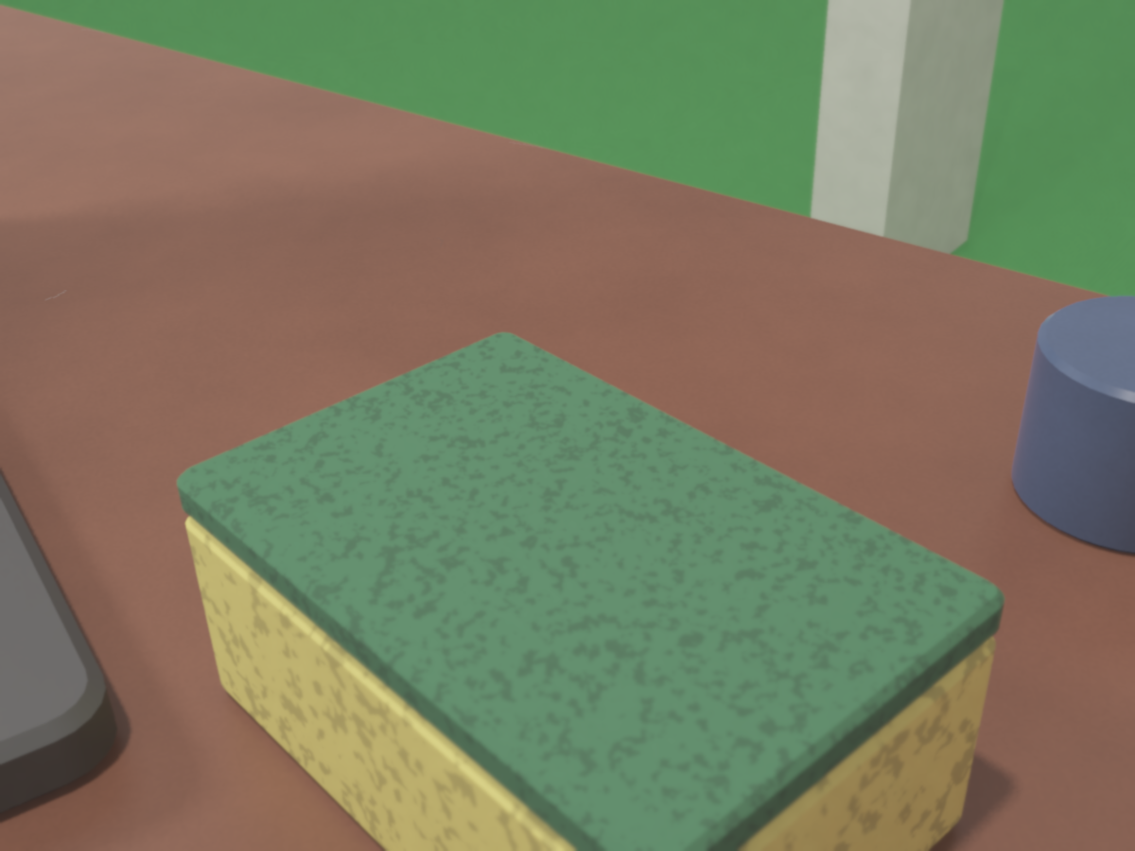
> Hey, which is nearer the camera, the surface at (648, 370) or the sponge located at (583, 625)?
sponge located at (583, 625)
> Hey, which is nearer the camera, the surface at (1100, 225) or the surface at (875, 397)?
surface at (875, 397)
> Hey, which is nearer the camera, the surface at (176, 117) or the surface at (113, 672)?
surface at (113, 672)
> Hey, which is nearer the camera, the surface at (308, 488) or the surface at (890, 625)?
surface at (890, 625)
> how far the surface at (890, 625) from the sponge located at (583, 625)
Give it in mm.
35
